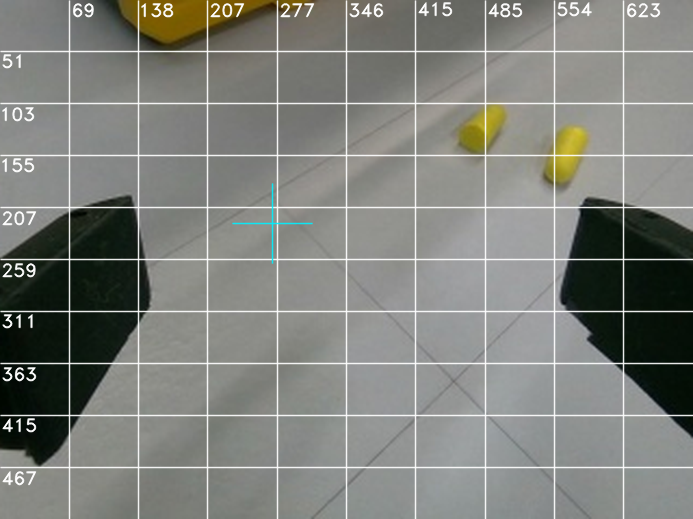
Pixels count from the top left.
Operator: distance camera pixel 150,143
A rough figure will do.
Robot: 18cm
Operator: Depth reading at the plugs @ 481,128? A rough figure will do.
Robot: 19cm
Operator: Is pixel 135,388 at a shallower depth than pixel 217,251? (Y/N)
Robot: Y
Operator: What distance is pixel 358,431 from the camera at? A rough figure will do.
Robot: 13cm
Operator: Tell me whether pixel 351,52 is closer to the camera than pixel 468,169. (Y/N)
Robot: N
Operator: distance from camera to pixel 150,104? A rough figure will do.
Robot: 19cm
